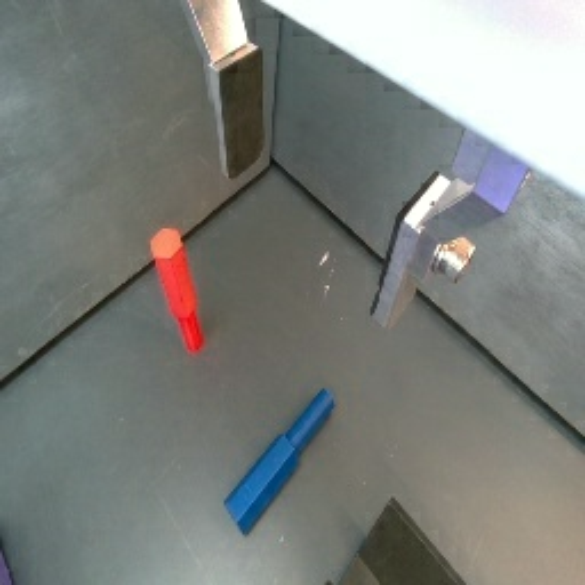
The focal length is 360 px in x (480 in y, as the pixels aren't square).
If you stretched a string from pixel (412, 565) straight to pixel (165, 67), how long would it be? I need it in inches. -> about 14.8 inches
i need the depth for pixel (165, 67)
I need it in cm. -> about 34.9 centimetres
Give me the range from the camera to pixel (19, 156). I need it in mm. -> about 298 millimetres
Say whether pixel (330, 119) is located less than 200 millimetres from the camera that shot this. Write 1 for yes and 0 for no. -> 0
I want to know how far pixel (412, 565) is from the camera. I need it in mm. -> about 223 millimetres
